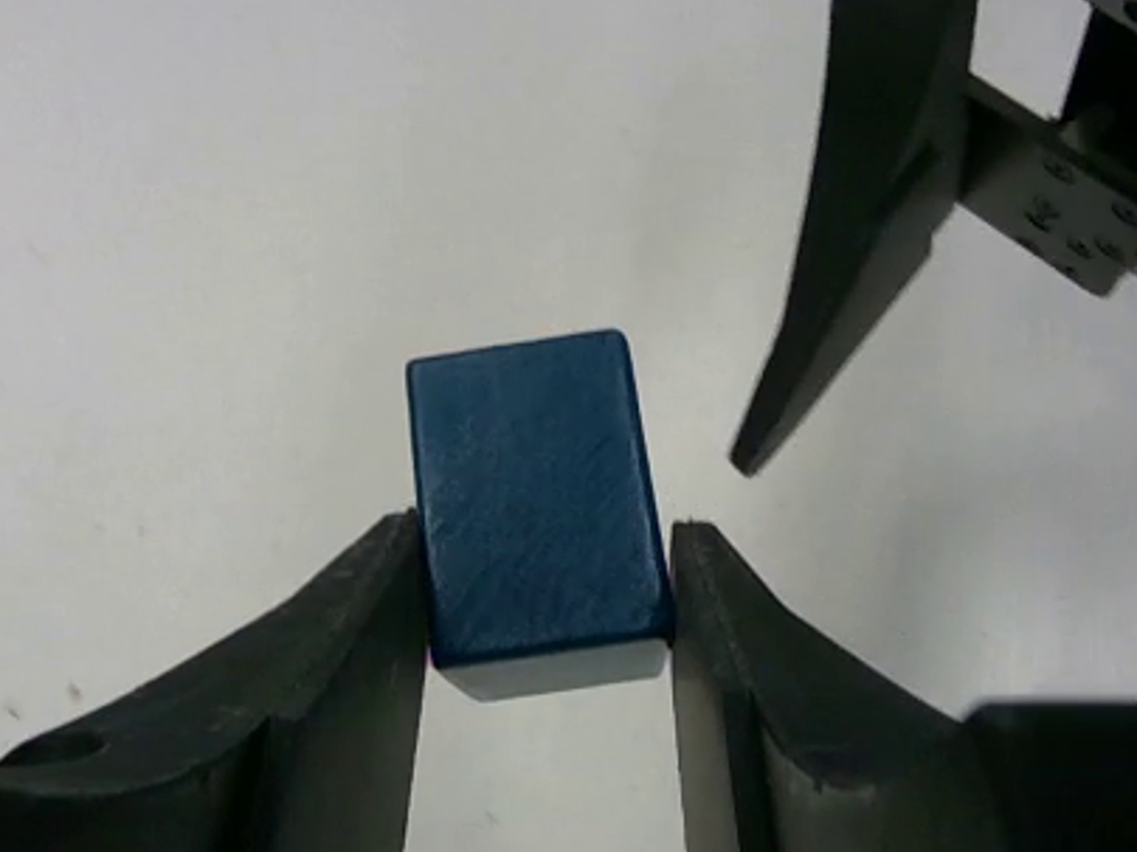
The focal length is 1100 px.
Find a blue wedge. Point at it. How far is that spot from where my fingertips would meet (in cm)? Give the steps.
Where the fingertips would meet: at (539, 603), depth ≈ 14.8 cm
Blue wedge: at (527, 476), depth ≈ 14.3 cm
Forward = object depth - fingertip depth = 14.3 - 14.8 = -0.5 cm
Right of the fingertips ≈ -0.1 cm
Down from the fingertips ≈ -1.7 cm
Distance = √(forward² + right² + down²) = √((-0.5)² + (-0.1)² + (-1.7)²) = 1.8 cm
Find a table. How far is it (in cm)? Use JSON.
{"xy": [220, 161], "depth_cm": 54.3}
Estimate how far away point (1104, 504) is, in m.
0.424
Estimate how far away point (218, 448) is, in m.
0.486
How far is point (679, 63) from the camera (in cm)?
52.8
